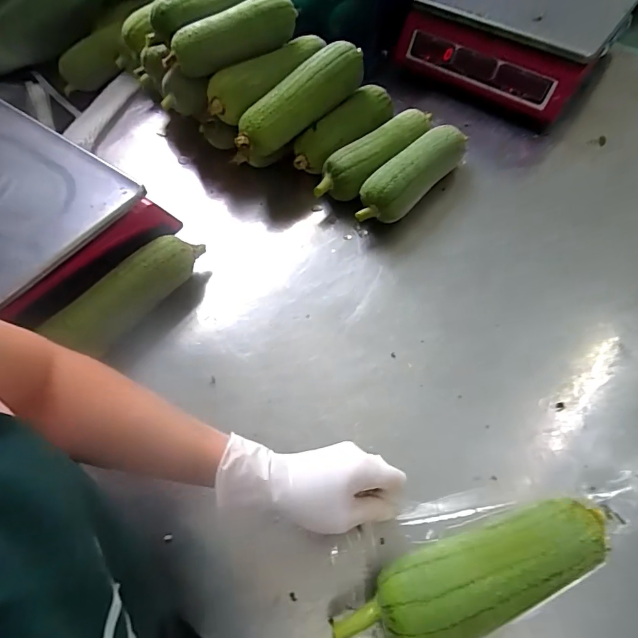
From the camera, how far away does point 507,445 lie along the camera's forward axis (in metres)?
0.414

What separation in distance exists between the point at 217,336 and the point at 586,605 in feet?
1.422

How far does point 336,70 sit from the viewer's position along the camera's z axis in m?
0.571

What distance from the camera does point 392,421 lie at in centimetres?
43.6

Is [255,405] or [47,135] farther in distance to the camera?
[47,135]

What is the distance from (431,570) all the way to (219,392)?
0.880 ft

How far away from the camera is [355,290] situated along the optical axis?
1.703 ft

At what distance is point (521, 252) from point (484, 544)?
368 millimetres

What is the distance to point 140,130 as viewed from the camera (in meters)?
0.701

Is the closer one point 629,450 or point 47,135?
point 629,450

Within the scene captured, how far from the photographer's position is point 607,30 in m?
0.589

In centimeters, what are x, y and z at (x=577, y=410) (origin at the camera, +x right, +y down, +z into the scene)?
(26.5, 9.4, 43.0)

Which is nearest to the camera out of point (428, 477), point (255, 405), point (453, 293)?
point (428, 477)

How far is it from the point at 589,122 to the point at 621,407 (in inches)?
18.63

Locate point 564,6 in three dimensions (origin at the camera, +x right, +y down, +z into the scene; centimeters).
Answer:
(34.1, -43.5, 58.2)

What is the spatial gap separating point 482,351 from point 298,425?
0.723 feet

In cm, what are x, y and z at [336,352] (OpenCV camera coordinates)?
(2.0, 3.8, 47.8)

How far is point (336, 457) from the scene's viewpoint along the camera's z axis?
350 millimetres

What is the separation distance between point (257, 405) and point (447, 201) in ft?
1.268

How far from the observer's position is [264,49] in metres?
0.588

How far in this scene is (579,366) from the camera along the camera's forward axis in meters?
0.453

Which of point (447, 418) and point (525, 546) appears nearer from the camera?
point (525, 546)

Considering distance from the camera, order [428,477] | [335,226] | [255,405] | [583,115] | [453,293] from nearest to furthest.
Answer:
[428,477] → [255,405] → [453,293] → [335,226] → [583,115]
